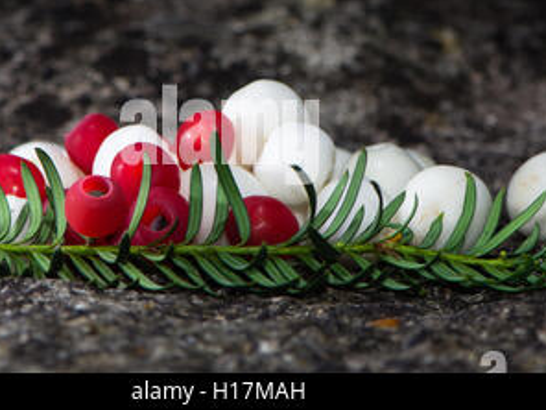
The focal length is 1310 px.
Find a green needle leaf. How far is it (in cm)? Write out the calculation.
Position in the image: (54, 192)
Endpoints: (43, 150), (61, 242)
Size in pixels = sqrt((61 - 43)^2 + (242 - 150)^2) = 94 px
Physical size ≈ 1.2 cm
Depth = focal length * physical size / size in pixels = 1310 * 1.2 / 94 = 16.7 cm
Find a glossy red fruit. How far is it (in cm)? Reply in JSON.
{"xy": [264, 222], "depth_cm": 17.1}
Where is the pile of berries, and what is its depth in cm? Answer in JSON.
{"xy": [251, 163], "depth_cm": 18.6}
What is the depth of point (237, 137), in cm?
18.6
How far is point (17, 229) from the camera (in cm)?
16.8
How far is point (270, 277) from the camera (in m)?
0.169
